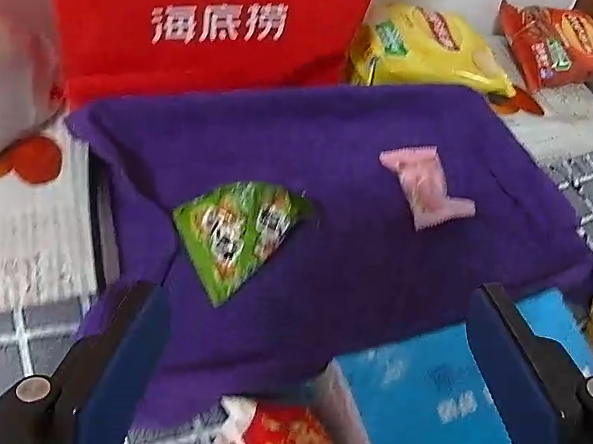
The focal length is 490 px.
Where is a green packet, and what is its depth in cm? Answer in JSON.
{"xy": [230, 228], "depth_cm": 28.7}
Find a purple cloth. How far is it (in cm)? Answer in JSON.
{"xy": [351, 278], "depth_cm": 31.5}
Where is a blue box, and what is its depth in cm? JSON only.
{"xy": [408, 412], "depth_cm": 20.8}
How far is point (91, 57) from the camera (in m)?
0.312
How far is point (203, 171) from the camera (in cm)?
34.7
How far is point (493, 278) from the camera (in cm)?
33.4
